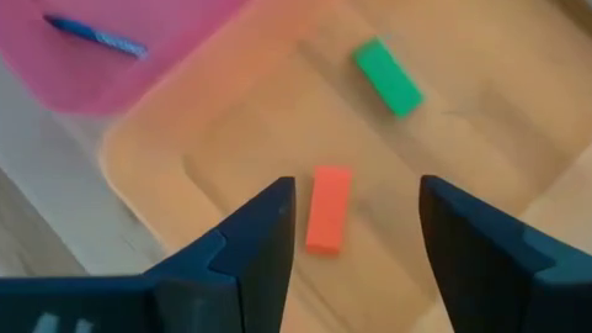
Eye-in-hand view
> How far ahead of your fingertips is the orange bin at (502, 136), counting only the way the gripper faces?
Still 12.6 cm.
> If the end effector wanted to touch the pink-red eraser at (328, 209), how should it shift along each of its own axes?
0.9 cm left, 6.9 cm down and 10.0 cm forward in the gripper frame.
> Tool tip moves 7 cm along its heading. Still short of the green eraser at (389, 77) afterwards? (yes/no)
yes
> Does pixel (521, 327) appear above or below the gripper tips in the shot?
In the shot, pixel (521, 327) is below the gripper tips.
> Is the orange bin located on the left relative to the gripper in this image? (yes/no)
no
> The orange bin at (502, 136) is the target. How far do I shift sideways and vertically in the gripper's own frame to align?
The in-plane displacement from the gripper axis to the orange bin at (502, 136) amounts to 9.7 cm right and 3.5 cm down.
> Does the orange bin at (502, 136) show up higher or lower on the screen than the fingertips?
In the camera image, the orange bin at (502, 136) appears higher than the fingertips.
